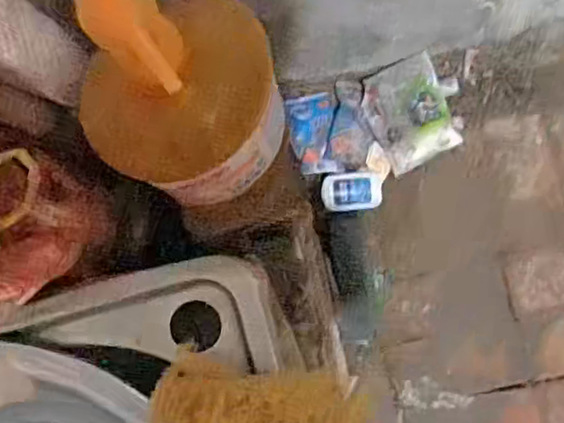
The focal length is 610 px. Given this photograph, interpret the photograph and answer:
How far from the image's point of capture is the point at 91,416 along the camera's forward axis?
47.0 cm

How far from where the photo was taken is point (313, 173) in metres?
1.05

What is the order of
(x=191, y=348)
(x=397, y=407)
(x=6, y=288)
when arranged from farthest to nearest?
(x=397, y=407) > (x=191, y=348) > (x=6, y=288)

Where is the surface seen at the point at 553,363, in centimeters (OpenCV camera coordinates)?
(46.7, 26.0, 102.4)

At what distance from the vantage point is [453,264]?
1.06 m

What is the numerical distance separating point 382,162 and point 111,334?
752 mm

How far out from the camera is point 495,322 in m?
1.05

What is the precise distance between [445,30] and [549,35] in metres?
0.22

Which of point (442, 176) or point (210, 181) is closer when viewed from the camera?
point (210, 181)

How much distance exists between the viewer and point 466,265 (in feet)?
3.47

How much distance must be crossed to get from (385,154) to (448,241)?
189 mm

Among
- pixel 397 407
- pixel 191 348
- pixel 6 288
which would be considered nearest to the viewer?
pixel 6 288

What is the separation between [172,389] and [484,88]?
0.90m

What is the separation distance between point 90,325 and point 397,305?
29.48 inches

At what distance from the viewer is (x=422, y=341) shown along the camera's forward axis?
1.04 metres

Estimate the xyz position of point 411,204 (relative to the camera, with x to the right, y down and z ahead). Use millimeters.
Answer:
(227, -12, 1060)

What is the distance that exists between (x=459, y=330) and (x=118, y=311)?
79.3 cm

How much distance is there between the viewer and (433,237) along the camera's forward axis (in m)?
1.06

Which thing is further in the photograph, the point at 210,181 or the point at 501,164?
the point at 501,164

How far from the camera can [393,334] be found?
104.7 centimetres

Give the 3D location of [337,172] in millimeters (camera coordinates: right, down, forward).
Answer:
(97, -67, 1059)

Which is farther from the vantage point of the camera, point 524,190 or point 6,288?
point 524,190

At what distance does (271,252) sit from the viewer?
1.863 ft
